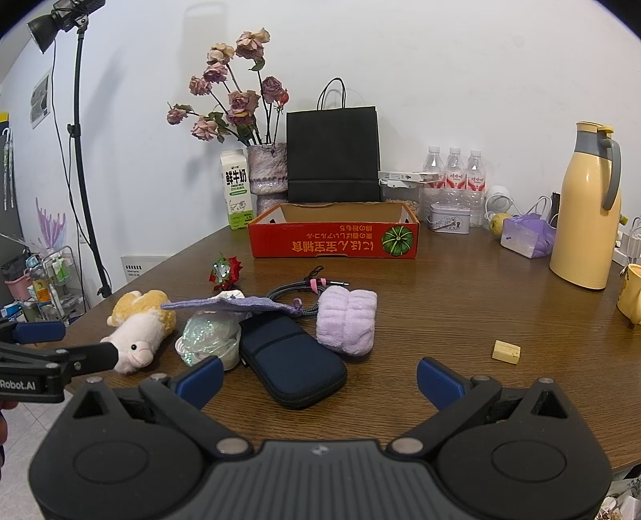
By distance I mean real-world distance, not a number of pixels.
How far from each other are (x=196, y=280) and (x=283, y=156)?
470mm

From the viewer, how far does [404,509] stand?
0.038m

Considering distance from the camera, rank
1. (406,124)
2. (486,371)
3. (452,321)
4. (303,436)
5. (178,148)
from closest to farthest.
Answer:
(303,436) → (486,371) → (452,321) → (406,124) → (178,148)

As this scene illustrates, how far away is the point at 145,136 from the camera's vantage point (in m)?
0.952

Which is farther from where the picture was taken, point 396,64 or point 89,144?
point 89,144

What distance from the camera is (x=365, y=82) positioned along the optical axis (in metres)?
0.718

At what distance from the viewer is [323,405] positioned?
24.9 centimetres

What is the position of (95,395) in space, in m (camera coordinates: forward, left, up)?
(0.066, 0.068, -0.032)

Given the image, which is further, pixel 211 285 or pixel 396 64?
pixel 396 64

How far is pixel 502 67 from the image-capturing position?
57.3 cm

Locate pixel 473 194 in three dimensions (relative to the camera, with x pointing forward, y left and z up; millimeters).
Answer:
(734, -430, 266)

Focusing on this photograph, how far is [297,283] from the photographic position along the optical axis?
1.440 feet

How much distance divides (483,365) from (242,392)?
0.811 feet

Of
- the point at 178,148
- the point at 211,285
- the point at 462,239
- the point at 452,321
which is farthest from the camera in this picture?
the point at 178,148

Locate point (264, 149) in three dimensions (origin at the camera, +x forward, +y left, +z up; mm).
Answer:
(760, 161, 391)

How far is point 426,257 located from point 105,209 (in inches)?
57.36

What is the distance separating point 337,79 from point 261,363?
824 mm

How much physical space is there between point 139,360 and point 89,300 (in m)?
1.793

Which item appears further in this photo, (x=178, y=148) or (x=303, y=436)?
(x=178, y=148)

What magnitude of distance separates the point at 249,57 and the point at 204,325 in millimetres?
620

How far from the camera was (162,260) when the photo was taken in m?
1.185

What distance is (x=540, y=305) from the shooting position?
0.368m

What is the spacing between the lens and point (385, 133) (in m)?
0.777
